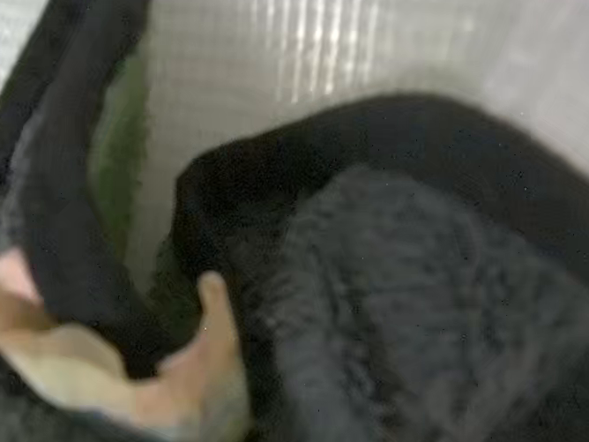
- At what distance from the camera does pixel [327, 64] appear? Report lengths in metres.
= 0.107
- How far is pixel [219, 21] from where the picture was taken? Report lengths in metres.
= 0.105
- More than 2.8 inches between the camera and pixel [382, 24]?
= yep
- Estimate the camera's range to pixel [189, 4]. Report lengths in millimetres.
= 105
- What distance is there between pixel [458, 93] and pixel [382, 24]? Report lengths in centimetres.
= 1.7
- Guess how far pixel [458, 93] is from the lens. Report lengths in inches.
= 4.3
